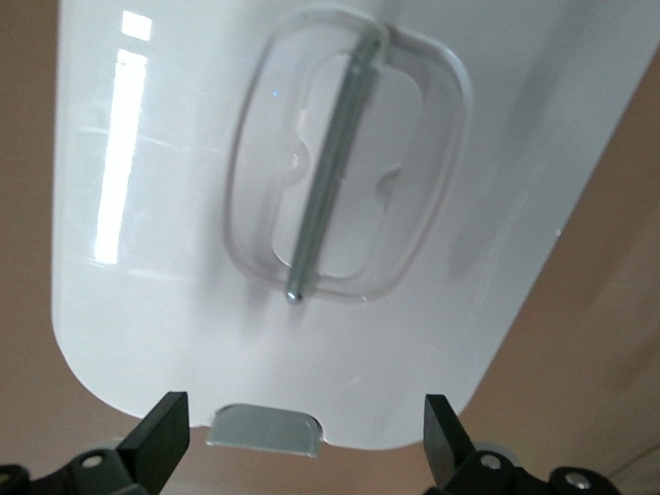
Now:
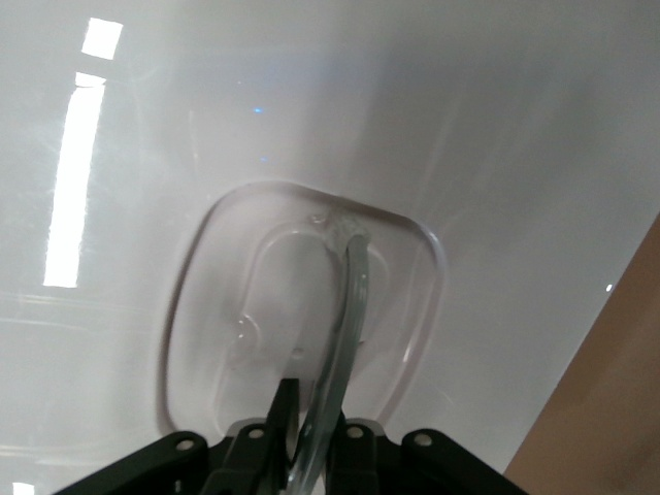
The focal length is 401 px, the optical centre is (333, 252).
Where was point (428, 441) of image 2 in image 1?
on the gripper
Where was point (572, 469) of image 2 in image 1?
[580, 371]
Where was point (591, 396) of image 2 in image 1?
[598, 298]
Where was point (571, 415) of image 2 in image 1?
[580, 316]
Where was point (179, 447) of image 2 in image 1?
on the gripper
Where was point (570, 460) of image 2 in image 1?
[578, 361]
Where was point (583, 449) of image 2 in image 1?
[590, 350]
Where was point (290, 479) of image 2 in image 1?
moved
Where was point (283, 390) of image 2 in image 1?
on the gripper
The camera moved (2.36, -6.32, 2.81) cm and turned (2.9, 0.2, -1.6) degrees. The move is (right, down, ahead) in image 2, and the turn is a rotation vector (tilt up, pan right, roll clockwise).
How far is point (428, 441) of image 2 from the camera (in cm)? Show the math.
In image 1: it moves with the camera, so can't triangulate
Estimated depth ~ 11.1 cm
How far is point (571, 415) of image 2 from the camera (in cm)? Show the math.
In image 1: (580, 316)
Lens distortion: small
Without the rotation = (580, 316) rotated by (-2.9, -0.2, 1.6) degrees = (578, 344)
Shift in y = 344 - 415 = -71 px
Pixels from centre = 344 - 252 = 92 px
Depth = (focal length * move down - pixels from centre * move ahead) / shift = (401 * (-6.32) - 92 * 2.81) / (-71) = (-2534.32 - 258.52) / (-71) = -2792.84 / (-71) = 39.3 cm
